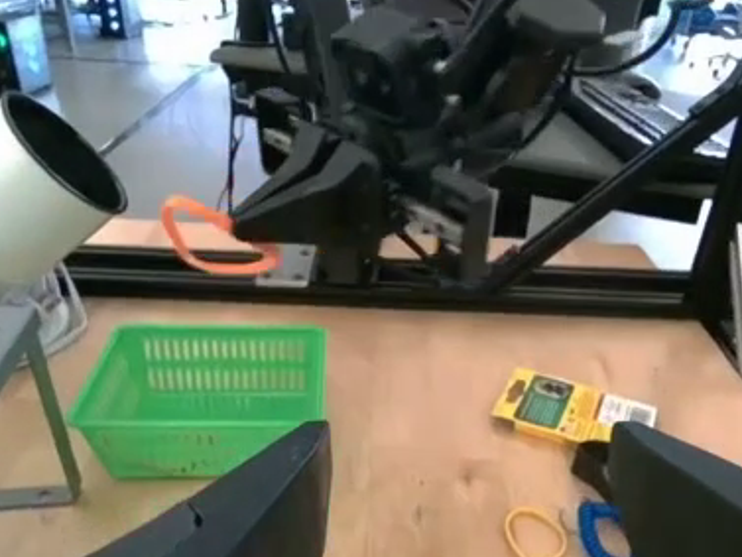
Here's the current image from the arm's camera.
Measured along the approach axis, the fingertips are short of the green basket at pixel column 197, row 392 by fourteen inches.
The side offset from the fingertips to the green basket works out to seven inches left.
